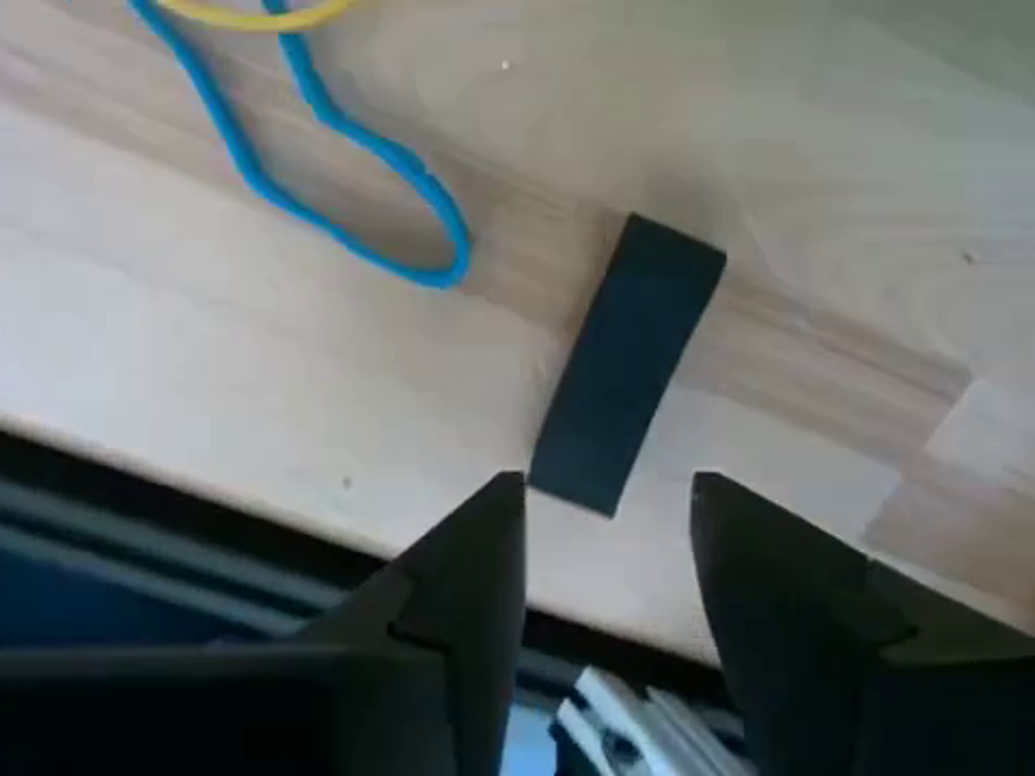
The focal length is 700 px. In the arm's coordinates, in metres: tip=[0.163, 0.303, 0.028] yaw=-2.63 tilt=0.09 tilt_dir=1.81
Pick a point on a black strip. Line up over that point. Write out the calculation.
Black strip: pixel (624, 361)
Going straight down, the gripper lands at: (608, 413)
Error right in the image: about 0.003 m
Error up in the image: about 0.011 m
Image right, in the arm's axes = (cos(yaw), sin(yaw)) = (cos(-2.63), sin(-2.63)) = (-0.872, -0.490)
Image up, in the arm's axes = (-sin(yaw), cos(yaw)) = (0.490, -0.872)
Move = error right * image right + error up * image up = 0.003 * (-0.872, -0.490) + 0.011 * (0.490, -0.872) = (0.003, -0.011) m
New position = tip + move = (0.163, 0.303) + (0.003, -0.011) = (0.166, 0.292) m
Length of the move = sqrt(0.003^2 + (-0.011)^2) = 0.011 m
Lined up to begin with (within 0.02 m)? 0.011 < 0.02, so yes
